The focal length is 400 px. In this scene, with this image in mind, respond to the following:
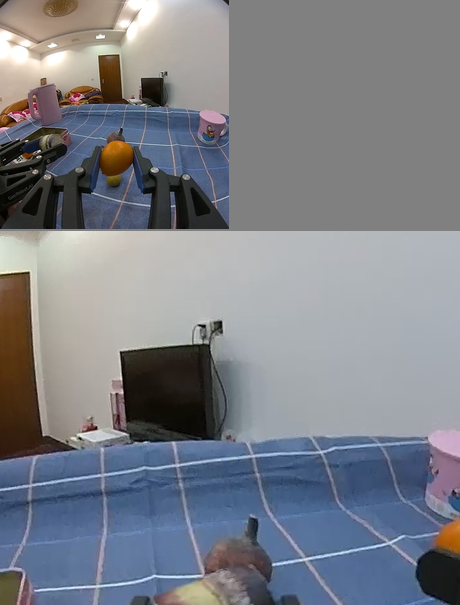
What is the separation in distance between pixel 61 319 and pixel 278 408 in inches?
106.94

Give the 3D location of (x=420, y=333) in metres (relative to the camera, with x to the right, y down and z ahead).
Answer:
(0.571, -0.285, 1.083)

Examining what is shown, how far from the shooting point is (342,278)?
126.9 cm

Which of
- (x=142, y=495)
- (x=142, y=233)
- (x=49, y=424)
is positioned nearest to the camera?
(x=142, y=495)

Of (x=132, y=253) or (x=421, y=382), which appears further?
(x=132, y=253)

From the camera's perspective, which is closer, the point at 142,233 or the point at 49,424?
the point at 142,233

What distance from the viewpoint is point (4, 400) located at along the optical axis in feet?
12.753

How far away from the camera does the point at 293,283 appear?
143.8 cm

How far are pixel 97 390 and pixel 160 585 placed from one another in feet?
9.487

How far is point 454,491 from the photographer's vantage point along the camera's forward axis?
1.282 ft

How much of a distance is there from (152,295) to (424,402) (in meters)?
1.636

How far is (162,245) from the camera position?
6.761ft

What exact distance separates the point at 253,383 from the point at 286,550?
1373 mm

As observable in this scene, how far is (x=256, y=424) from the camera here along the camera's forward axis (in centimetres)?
170.1

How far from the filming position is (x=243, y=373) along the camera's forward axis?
67.69 inches

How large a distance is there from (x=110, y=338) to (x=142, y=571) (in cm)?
260.2

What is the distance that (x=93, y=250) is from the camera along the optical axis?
2.747 m

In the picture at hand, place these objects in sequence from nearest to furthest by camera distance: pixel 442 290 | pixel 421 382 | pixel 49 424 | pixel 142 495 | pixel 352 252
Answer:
pixel 142 495
pixel 442 290
pixel 421 382
pixel 352 252
pixel 49 424

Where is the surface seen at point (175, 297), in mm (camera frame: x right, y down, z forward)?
(-278, -653, 2023)

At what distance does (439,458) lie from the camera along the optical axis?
40.4cm

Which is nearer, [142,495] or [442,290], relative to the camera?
[142,495]

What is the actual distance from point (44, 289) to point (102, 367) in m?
1.725

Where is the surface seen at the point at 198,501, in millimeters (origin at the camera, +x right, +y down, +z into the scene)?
(-35, 92, 427)
